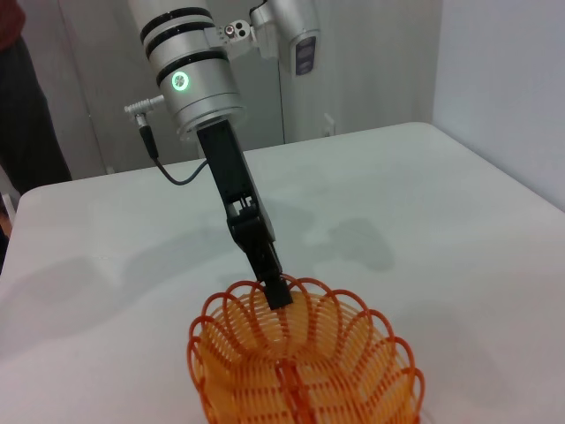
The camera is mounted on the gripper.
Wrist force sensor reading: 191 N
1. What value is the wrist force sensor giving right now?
The wrist force sensor reads 191 N.
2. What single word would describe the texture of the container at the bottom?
Woven
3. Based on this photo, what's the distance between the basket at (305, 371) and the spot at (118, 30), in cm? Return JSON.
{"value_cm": 141.2}
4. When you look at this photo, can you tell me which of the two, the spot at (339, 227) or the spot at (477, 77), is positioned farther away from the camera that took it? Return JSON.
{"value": "spot at (477, 77)"}
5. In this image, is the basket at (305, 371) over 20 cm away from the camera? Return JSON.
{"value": true}
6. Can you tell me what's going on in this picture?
A silver and black robot arm reaches down to an orange woven basket on a white table, with part of a person visible at the left edge.
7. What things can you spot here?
Robot arm, gripper, cable, basket, table, walls, part of a person
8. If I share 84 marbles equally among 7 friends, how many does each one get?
12 marbles
